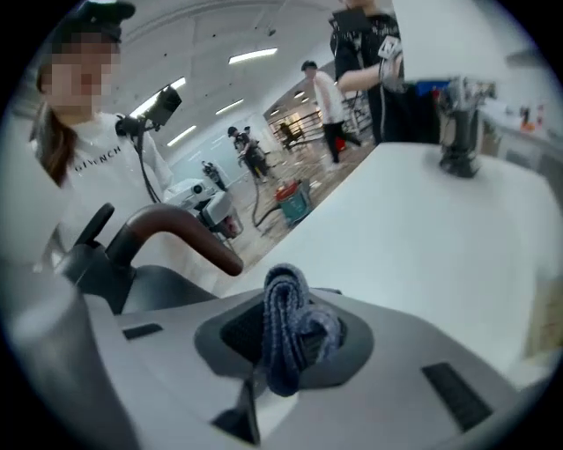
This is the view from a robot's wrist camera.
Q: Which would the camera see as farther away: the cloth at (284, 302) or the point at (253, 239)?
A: Probably the point at (253, 239).
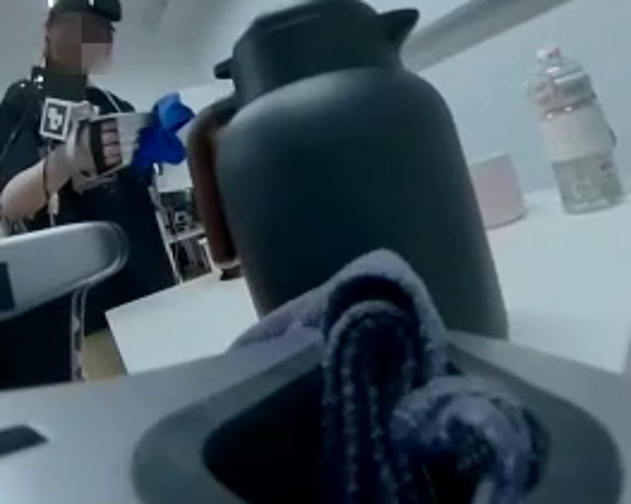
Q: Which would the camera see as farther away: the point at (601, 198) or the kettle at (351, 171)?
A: Probably the point at (601, 198).
